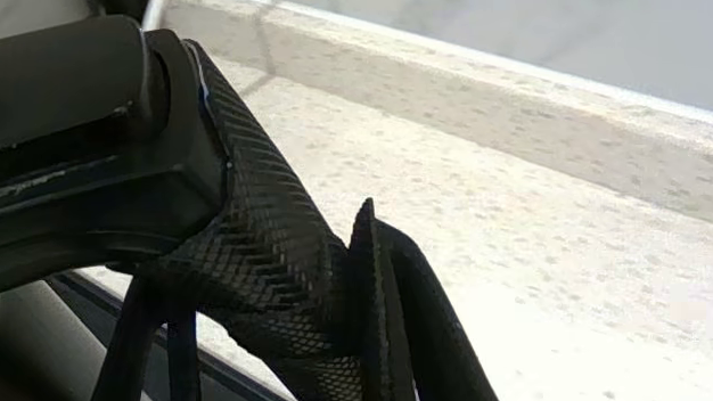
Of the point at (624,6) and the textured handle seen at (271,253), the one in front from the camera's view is the textured handle seen at (271,253).
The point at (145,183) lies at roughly 8.3 centimetres from the camera.
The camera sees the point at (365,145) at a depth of 44.2 centimetres.
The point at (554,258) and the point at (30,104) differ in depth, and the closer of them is the point at (30,104).
